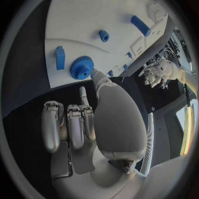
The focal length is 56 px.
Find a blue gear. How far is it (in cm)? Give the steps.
Pixel: (81, 67)
Endpoints: (72, 77), (91, 58)
Size in pixels = √((91 - 72)² + (77 - 58)²) = 27 px
Physical size ≈ 5.9 cm
Depth = focal length × physical size / size in pixels = 56 × 5.9 / 27 = 12.2 cm
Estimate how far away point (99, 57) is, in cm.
13.4
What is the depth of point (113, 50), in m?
0.12
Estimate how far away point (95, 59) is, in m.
0.14
